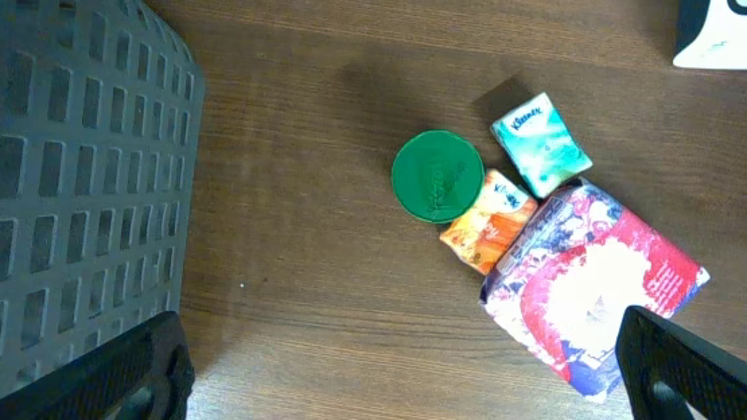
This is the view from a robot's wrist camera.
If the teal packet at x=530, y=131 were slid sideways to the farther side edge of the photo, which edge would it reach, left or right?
left

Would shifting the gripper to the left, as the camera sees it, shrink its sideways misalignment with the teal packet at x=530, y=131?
no

